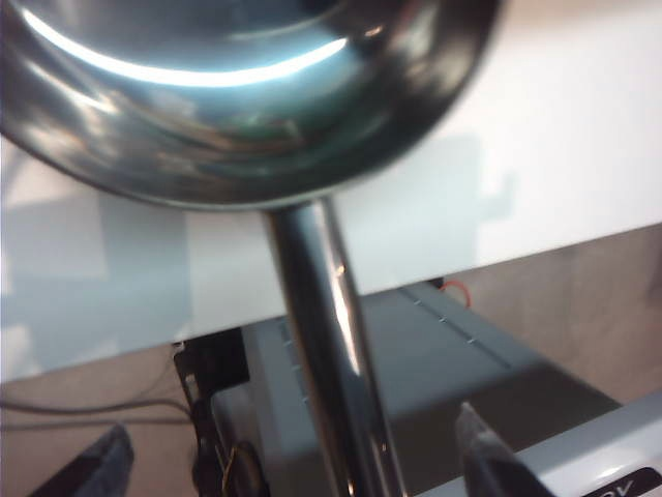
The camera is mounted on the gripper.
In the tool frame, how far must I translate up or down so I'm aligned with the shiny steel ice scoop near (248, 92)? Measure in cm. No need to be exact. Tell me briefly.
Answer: It's 5 cm up.
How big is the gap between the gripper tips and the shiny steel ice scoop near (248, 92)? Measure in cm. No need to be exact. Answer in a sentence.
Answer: From the end effector fingertips to the shiny steel ice scoop near (248, 92) it is 10 cm.
